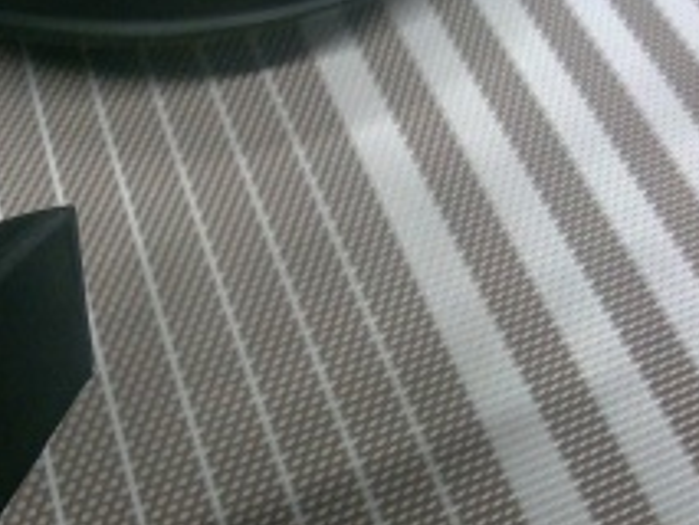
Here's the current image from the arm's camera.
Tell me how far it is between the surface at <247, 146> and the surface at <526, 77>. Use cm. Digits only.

6.9

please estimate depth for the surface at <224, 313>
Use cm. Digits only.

14.2

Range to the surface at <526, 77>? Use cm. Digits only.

16.9

